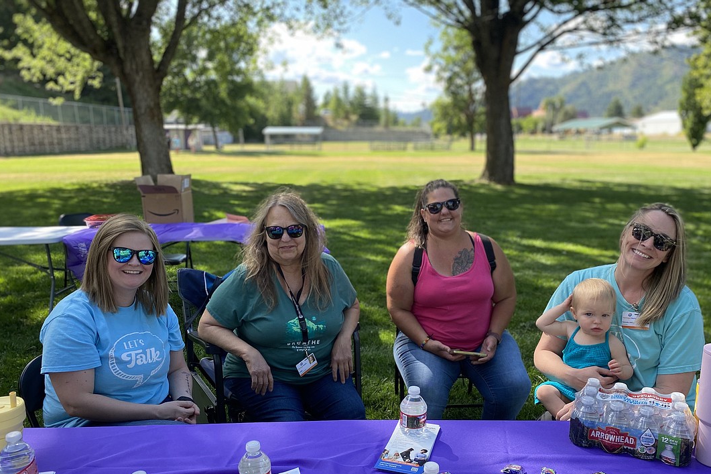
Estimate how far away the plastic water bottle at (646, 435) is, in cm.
185.6
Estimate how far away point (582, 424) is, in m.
1.93
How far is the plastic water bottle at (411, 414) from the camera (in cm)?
200.2
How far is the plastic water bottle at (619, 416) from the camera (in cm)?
187.9
